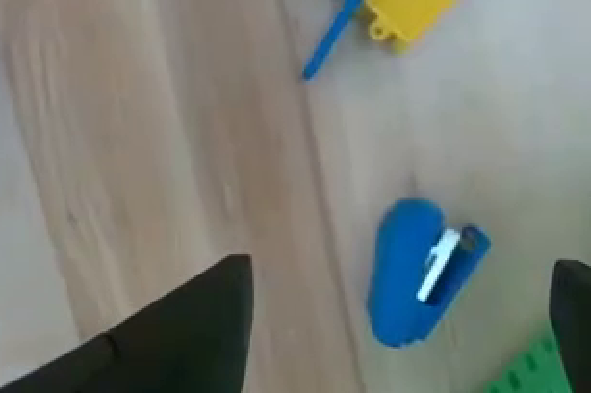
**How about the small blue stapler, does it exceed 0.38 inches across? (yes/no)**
yes

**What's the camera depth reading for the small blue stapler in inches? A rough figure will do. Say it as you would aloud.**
seven inches

